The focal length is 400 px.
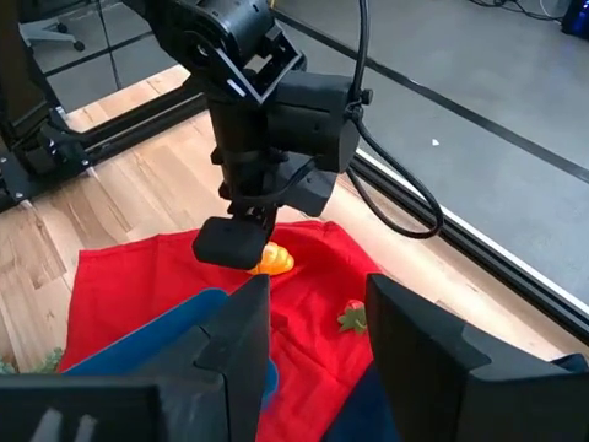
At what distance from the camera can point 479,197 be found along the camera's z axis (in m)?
1.709

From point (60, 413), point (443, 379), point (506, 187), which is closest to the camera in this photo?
point (60, 413)

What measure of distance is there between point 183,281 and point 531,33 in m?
2.931

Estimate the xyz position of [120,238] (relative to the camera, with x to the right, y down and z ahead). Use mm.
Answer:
(-245, 25, 551)

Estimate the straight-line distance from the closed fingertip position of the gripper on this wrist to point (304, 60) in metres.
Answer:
0.277

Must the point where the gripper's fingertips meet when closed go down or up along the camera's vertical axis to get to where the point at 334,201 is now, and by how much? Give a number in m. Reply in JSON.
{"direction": "up", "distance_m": 0.046}

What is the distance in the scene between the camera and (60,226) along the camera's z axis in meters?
0.573

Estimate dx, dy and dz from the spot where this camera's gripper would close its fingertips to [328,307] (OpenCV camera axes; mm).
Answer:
(30, 81, 349)

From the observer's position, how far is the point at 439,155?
1.889 metres

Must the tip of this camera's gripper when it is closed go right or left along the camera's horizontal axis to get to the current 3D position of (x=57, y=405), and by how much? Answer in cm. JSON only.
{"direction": "left", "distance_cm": 2.9}

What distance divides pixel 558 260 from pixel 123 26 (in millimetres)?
3105

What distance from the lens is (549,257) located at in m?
1.502

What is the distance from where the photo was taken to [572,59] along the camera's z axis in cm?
234.2

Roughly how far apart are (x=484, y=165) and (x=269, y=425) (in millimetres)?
1756

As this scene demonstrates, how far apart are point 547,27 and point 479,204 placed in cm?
171.2

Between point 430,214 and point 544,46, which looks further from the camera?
point 544,46

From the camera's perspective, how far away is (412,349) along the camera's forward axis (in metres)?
0.075

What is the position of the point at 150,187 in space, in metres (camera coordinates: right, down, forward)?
(-0.225, -0.052, 0.613)

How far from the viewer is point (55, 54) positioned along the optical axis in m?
2.722

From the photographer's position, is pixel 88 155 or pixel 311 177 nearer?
pixel 311 177

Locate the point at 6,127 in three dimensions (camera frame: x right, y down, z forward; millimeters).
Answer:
(-389, -127, 523)

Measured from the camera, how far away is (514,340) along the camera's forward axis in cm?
42.6

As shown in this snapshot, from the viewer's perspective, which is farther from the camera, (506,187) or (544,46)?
(544,46)

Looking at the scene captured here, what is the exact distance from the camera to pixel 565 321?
1.413 ft

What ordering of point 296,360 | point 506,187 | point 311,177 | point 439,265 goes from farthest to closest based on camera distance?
point 506,187 → point 439,265 → point 296,360 → point 311,177

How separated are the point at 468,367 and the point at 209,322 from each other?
1.78 inches

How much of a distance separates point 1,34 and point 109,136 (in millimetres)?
263
